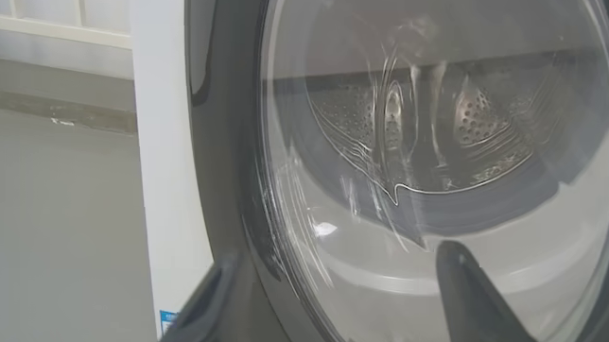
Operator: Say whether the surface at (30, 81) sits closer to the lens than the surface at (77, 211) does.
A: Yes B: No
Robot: B
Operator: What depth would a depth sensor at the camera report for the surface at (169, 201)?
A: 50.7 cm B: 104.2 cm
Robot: A
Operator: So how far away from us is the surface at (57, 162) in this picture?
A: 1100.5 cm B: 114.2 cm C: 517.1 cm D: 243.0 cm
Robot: B
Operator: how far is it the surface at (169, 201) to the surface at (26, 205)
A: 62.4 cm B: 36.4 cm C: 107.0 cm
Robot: A
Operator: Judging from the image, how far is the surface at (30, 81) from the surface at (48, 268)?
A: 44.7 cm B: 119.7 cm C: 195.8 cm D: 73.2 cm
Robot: D
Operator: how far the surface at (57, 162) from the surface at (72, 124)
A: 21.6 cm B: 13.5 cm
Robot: A
